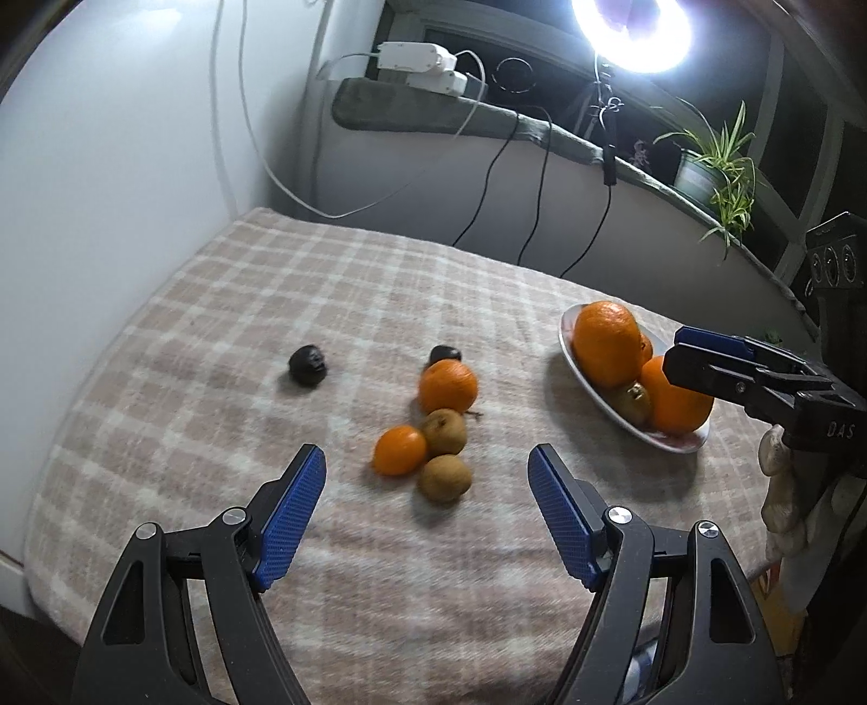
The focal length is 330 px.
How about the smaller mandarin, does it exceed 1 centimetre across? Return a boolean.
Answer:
True
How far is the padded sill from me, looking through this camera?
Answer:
38.9 centimetres.
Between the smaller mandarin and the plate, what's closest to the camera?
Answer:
The smaller mandarin.
